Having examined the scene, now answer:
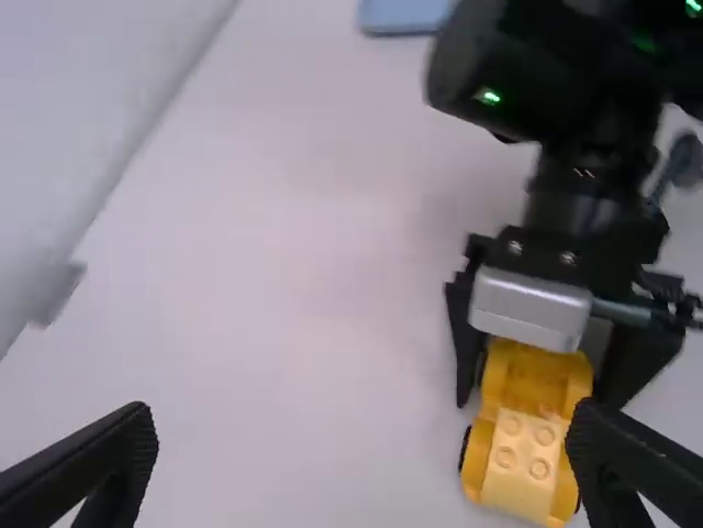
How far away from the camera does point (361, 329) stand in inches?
11.73

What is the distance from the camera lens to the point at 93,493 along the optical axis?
0.078 m

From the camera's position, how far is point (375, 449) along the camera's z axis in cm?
25.9

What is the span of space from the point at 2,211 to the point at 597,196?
18.59 inches

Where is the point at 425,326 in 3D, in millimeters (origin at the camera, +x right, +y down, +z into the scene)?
(43, 39, 288)

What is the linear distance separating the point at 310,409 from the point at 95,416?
0.557ft

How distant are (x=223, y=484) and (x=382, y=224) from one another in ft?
0.690

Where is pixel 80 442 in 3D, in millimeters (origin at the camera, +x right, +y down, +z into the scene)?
(-48, 30, 72)

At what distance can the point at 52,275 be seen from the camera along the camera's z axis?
0.400 meters

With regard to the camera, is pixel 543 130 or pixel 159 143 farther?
pixel 159 143

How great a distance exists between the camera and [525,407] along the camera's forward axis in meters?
0.230

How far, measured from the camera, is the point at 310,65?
0.455m

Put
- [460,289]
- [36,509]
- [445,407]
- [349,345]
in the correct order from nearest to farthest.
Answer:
[36,509] → [460,289] → [445,407] → [349,345]

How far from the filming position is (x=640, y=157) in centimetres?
19.0

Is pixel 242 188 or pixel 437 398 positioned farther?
pixel 242 188

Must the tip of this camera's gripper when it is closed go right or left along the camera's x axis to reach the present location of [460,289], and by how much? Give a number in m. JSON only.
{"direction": "right", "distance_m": 0.051}

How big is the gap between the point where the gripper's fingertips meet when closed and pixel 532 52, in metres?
0.148

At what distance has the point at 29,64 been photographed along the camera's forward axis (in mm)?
389

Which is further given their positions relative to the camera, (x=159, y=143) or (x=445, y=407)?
(x=159, y=143)

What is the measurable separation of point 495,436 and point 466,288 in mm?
74

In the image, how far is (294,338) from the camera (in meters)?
0.307

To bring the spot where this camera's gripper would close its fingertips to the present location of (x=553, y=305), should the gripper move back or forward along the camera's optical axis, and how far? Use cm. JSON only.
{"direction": "forward", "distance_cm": 7.3}

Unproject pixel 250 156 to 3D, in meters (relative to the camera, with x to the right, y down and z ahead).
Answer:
(-0.105, -0.106, 0.409)

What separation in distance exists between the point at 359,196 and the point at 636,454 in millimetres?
300

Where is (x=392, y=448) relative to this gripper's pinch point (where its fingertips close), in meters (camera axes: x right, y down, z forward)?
(0.019, 0.073, 0.162)

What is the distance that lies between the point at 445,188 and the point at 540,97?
169 millimetres

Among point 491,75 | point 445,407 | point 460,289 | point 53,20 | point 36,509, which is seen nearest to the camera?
point 36,509
